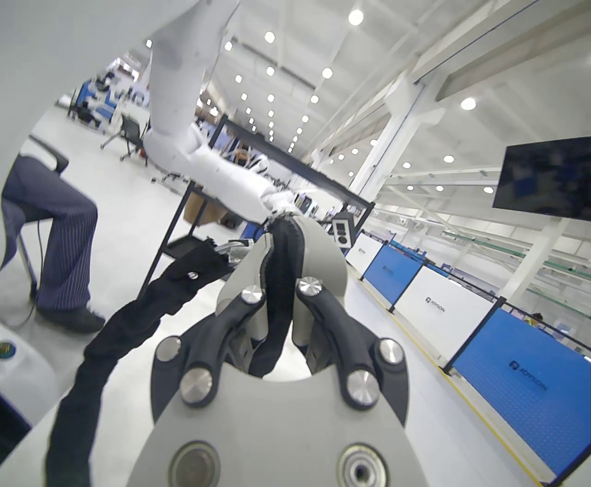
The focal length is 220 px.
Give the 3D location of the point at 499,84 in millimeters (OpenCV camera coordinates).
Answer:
(3456, -2460, 3265)

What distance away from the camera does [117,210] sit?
1908mm

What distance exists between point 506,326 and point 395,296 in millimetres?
1849

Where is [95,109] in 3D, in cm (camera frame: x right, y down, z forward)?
(-344.9, -225.3, 374.5)

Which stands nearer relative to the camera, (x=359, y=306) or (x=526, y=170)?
(x=526, y=170)

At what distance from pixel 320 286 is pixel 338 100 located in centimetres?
717.2

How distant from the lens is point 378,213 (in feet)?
23.429

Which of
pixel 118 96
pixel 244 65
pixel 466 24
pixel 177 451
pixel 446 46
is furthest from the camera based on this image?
pixel 244 65

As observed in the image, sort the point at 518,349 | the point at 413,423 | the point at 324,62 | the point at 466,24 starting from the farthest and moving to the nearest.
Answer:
the point at 324,62, the point at 466,24, the point at 518,349, the point at 413,423

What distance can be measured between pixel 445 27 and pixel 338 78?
8.447 ft

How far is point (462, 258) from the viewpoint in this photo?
17.089 ft

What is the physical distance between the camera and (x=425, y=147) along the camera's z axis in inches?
216.13

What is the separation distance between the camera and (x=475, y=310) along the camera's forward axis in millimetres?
2891

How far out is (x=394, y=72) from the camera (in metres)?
4.518

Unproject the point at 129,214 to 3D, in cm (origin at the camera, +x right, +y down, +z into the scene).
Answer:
(-141.8, -18.0, 195.1)

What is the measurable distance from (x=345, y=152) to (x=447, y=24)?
381.2cm

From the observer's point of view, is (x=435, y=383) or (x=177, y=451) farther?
(x=435, y=383)

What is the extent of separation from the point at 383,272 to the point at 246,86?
5.984 metres

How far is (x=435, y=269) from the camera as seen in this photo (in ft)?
12.642

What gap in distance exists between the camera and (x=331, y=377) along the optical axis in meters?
0.062

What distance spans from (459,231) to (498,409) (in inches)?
185.35

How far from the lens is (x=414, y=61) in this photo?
406.0cm

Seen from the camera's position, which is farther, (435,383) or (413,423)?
(435,383)
